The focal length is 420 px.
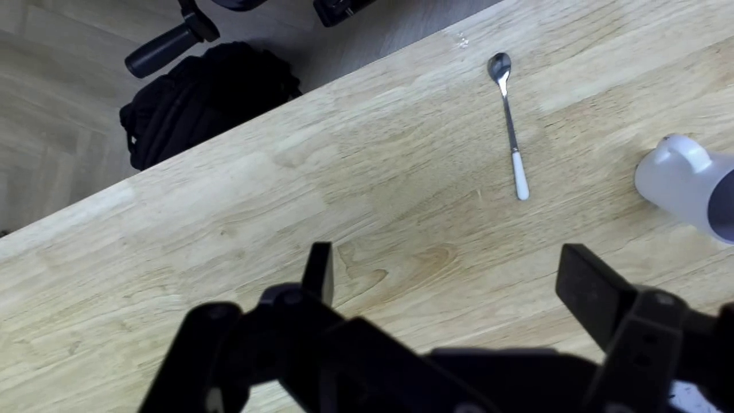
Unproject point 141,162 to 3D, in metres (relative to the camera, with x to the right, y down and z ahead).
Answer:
(-0.432, -0.088, 0.799)

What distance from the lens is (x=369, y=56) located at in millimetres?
1132

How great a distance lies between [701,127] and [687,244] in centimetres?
15.0

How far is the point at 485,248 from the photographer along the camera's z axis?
1.799 ft

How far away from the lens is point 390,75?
19.18 inches

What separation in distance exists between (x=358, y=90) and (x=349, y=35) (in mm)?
705

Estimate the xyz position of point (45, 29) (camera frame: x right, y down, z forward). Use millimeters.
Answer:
(-871, -483, 1134)

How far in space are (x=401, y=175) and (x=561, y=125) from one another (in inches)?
7.77

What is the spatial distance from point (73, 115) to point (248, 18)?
0.578m

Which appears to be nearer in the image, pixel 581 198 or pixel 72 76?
pixel 581 198

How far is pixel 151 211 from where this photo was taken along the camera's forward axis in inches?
21.39

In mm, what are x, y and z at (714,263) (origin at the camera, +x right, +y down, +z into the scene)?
(451, 71, 549)

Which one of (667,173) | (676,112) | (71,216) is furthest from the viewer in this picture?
(71,216)

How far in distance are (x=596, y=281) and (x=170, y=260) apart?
548 millimetres

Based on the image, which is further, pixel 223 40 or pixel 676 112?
pixel 223 40

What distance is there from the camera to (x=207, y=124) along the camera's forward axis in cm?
75.4

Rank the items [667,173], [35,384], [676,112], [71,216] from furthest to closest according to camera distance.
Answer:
[35,384], [71,216], [676,112], [667,173]

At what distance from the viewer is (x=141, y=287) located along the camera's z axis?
1.890 feet

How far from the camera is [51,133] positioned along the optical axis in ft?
3.987

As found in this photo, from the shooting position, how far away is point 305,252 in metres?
0.555

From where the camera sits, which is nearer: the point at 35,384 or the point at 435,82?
the point at 435,82

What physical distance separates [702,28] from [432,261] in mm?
401

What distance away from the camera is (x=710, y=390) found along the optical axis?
11.3cm
